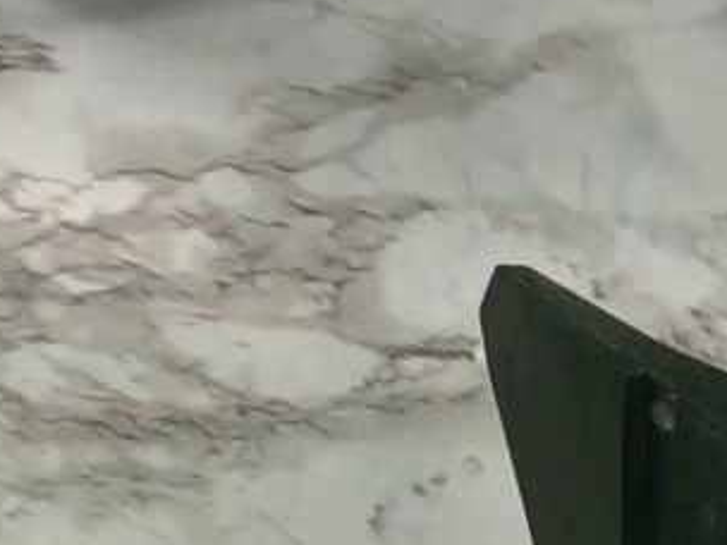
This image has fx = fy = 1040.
The distance between the lens and the spot at (567, 230) is 357 millimetres.
The z-distance from the camera to the spot at (362, 283) is 364 millimetres.
The spot at (591, 256) sits 356 millimetres from the camera.
The distance between the camera and the spot at (343, 402) comes out to 362 millimetres.
From where the picture was taken, the spot at (58, 307) is about 376 millimetres away.
